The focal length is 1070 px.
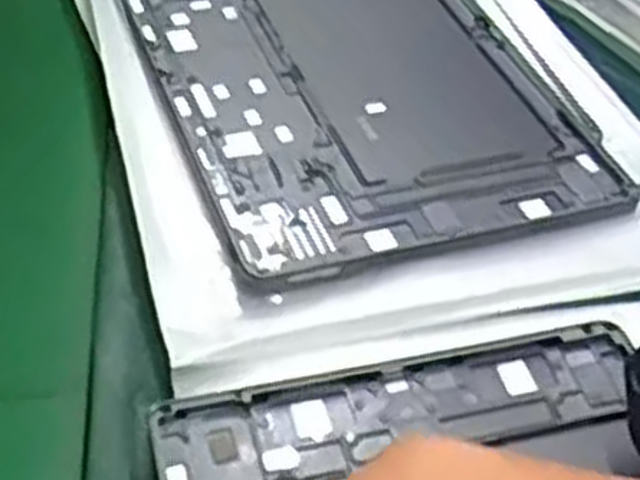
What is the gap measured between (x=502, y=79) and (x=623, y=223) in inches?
3.91

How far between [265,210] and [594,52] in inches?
9.16

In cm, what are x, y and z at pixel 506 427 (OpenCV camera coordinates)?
(6.3, 6.3, 36.3)

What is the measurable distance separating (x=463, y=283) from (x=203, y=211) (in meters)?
0.104

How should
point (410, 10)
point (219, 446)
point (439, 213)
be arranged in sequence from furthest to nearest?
point (410, 10)
point (439, 213)
point (219, 446)

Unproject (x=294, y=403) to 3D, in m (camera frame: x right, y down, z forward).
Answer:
(-0.009, 0.056, 0.366)

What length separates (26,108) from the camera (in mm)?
486

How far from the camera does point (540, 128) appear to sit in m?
0.472

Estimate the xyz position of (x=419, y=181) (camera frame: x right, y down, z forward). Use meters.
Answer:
(0.041, -0.024, 0.440)

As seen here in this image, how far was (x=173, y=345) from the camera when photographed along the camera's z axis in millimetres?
376

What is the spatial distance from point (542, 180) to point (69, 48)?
0.778 ft

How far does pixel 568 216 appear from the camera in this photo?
17.01 inches

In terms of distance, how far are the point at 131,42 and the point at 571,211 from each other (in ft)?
0.684

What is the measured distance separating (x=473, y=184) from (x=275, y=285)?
103 millimetres

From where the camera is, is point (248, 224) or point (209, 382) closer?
point (209, 382)

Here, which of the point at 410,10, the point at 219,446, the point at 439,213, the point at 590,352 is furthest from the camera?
the point at 410,10

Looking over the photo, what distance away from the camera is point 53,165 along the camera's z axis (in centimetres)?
46.6

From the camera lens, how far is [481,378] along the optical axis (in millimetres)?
377

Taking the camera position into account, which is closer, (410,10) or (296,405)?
(296,405)

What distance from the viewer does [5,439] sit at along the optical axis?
36.7 centimetres

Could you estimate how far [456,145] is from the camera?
18.04 inches

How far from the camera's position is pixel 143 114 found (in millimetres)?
446

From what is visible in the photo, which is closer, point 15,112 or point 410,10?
point 15,112
